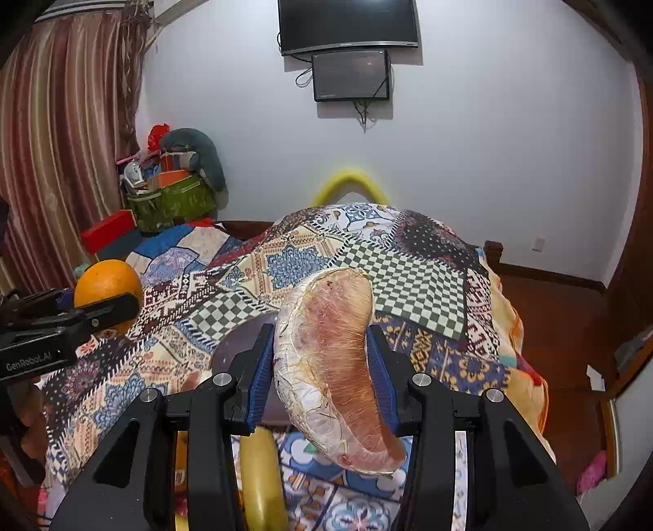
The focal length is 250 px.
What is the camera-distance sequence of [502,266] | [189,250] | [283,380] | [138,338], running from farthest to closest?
[502,266] > [189,250] > [138,338] > [283,380]

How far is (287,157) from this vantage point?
4.606 ft

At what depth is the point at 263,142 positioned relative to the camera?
1387mm

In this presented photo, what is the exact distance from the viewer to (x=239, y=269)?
18.66 inches

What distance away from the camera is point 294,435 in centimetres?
21.3

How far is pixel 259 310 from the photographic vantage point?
1.318 ft

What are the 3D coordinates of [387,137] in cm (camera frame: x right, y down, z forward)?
(36.3, -70.6, 116.9)

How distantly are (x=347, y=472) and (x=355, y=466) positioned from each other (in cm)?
14.7

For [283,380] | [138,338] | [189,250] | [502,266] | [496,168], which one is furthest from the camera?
[502,266]

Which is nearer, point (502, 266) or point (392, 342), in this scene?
point (392, 342)

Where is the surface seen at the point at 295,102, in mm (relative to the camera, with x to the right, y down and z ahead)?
(-133, -950, 1199)

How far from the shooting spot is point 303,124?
1265mm

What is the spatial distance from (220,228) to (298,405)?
1056 mm

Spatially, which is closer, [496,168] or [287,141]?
[496,168]

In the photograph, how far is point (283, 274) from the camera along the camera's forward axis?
1.574ft

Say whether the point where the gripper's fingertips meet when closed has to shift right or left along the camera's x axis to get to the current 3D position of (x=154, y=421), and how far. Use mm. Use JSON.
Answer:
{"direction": "left", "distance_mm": 48}

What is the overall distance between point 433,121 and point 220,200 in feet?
4.91

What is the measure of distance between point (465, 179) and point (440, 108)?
1.352ft

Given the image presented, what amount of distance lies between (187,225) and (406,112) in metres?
1.23

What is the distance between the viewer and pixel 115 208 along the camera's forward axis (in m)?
1.33

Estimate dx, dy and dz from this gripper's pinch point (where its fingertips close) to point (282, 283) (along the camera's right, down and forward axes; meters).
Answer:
(-0.068, -0.013, 0.333)

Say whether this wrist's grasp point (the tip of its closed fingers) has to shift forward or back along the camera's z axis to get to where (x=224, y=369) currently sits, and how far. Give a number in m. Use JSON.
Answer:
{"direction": "forward", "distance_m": 0.149}

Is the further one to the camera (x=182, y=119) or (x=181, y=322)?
(x=182, y=119)

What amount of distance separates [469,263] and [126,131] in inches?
90.12

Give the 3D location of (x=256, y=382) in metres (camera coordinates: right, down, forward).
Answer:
(-0.021, 0.037, 0.077)

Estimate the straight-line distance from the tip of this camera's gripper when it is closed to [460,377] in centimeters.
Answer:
23.8

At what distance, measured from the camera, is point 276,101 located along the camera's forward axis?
48.09 inches
